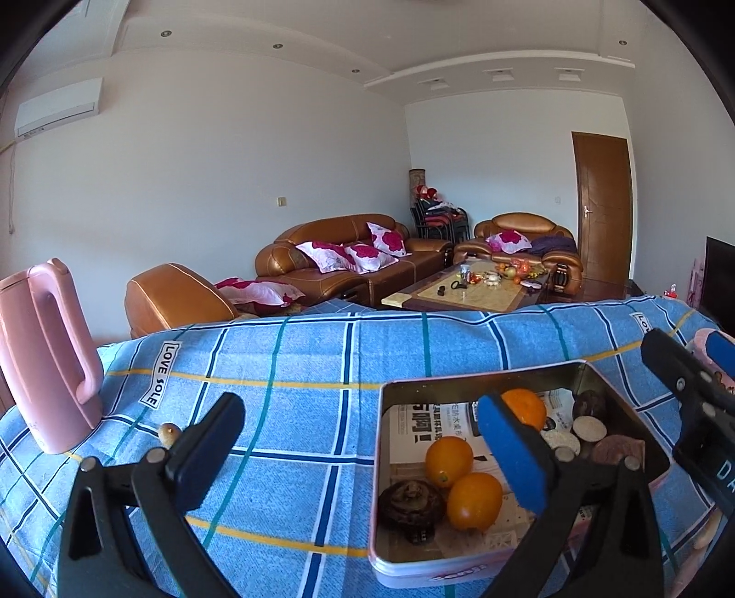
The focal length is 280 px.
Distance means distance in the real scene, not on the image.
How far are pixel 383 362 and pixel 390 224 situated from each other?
131.81 inches

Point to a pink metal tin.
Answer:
[477, 573]

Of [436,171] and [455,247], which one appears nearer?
[455,247]

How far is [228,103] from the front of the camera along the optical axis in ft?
5.931

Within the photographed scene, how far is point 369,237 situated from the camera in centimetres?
300.4

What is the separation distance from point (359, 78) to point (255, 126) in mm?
1874

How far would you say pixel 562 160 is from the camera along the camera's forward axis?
8.786ft

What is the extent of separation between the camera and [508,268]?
169.2cm

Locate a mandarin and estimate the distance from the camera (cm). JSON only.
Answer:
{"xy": [528, 407], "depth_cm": 17.9}

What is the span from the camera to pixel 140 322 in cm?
108.1

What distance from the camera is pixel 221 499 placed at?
0.161 meters

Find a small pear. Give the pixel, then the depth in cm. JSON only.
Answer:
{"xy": [169, 433], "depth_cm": 20.3}

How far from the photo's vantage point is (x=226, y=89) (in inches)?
68.28

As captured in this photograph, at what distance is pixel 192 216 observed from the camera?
1880mm

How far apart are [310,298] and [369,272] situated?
0.702 m

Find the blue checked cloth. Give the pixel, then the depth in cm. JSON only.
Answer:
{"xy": [298, 377], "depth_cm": 27.3}

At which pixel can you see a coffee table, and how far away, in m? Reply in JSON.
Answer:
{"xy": [462, 294], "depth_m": 1.488}

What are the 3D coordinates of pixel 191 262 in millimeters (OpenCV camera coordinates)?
(-1351, -415, 1948)

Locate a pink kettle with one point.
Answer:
(43, 359)

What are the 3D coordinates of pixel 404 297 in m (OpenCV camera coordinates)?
(0.248, -0.093, 1.548)

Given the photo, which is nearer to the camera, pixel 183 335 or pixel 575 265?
pixel 183 335

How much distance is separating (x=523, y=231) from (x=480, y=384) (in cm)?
364.3
